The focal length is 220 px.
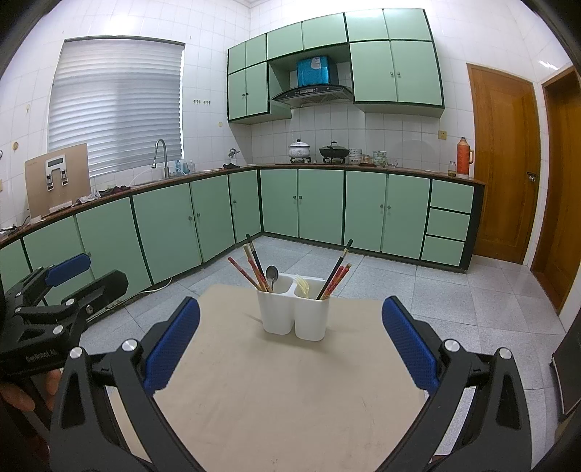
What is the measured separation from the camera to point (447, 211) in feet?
4.680

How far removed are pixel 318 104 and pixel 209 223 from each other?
5.744 ft

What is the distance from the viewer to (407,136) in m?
1.833

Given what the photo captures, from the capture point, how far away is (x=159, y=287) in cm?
150.5

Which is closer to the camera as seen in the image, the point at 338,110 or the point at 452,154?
the point at 452,154

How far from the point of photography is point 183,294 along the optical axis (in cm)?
145.0

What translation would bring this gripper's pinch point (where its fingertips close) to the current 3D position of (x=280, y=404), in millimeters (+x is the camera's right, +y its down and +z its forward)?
(-20, 248, 175)

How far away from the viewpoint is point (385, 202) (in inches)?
66.90

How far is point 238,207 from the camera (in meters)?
2.106

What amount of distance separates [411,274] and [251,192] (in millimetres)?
1699

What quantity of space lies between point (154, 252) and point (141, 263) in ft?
0.442

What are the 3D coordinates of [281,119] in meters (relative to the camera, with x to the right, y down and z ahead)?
(-0.124, -1.457, 2.481)

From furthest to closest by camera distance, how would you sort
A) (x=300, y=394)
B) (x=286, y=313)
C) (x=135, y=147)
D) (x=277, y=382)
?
(x=135, y=147) → (x=286, y=313) → (x=277, y=382) → (x=300, y=394)

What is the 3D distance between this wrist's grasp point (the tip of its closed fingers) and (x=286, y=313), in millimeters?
342

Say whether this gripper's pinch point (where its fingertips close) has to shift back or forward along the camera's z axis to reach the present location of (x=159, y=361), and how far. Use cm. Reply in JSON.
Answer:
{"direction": "back", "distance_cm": 5.7}

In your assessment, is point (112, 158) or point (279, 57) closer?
point (112, 158)

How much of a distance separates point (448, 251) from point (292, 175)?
1.576 metres

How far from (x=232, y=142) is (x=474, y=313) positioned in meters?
2.974

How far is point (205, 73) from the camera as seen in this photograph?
189.7 centimetres

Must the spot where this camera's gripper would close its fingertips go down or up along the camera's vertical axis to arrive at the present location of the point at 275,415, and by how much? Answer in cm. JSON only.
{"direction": "down", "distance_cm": 25.8}

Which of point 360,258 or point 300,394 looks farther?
point 360,258

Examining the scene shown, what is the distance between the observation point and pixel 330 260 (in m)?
1.896

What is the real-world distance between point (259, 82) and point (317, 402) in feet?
8.585

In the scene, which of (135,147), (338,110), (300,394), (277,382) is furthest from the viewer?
(338,110)

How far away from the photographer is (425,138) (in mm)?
1738

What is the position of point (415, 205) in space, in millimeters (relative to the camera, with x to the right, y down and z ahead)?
(983, -255, 1566)

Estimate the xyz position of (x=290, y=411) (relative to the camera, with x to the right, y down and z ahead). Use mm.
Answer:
(-2, 290, 290)
